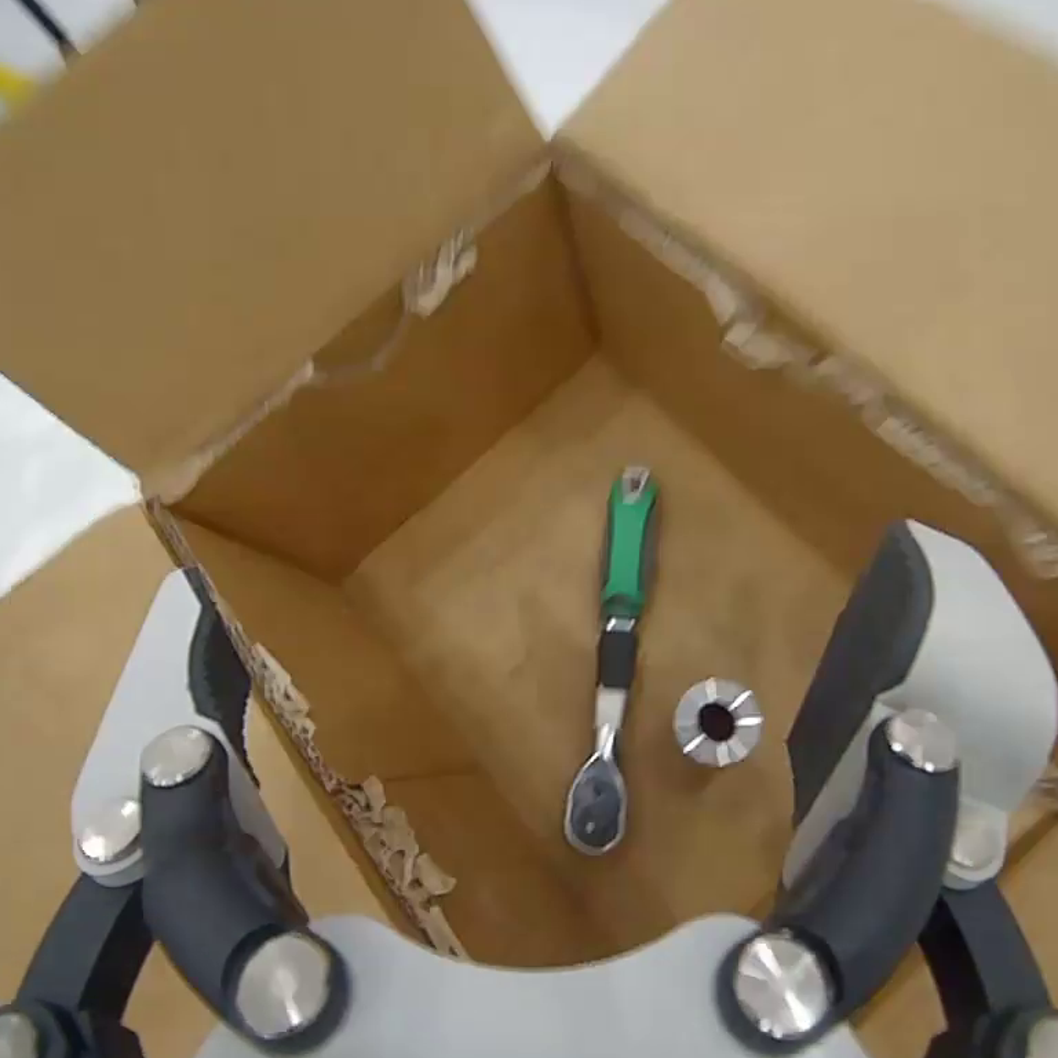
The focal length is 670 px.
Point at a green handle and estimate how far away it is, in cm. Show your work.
Position in the image: (630, 546)
Edges: (625, 617), (634, 467)
Size in pixels = √((634 − 625)² + (617 − 467)²) = 150 px
Actual size ≈ 8.4 cm
Distance = focal length × actual size / size in pixels = 670 × 8.4 / 150 = 37.5 cm
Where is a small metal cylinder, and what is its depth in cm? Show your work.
Position in the image: (722, 712)
Edges: (709, 766), (726, 680)
Size in pixels = √((726 − 709)² + (766 − 680)²) = 88 px
Actual size ≈ 4.4 cm
Distance = focal length × actual size / size in pixels = 670 × 4.4 / 88 = 33.5 cm
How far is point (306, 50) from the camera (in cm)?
23.6
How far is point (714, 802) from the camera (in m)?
0.345
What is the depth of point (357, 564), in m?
0.416
